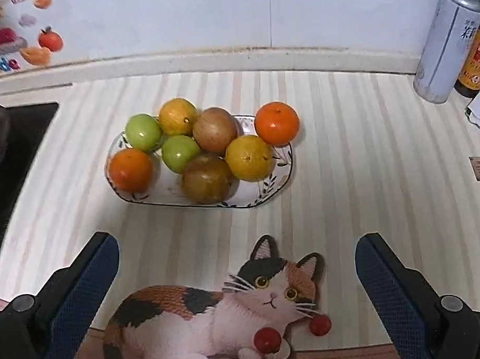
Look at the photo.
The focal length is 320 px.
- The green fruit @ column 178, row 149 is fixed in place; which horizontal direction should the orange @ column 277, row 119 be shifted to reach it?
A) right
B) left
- B)
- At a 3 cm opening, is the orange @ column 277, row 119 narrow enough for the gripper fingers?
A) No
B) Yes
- A)
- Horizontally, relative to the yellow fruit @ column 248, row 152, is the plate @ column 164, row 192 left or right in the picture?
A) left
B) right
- A)
